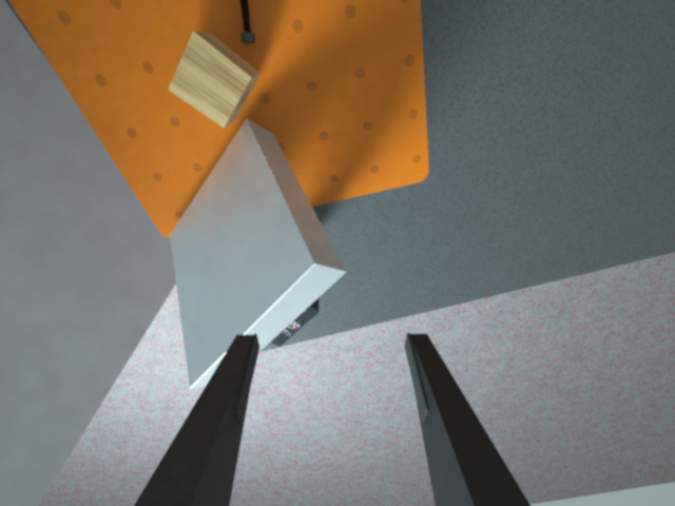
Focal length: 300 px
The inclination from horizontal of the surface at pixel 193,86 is 0°.
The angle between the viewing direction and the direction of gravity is 34°.
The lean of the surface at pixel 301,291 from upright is 62°.
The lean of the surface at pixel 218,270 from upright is 28°.
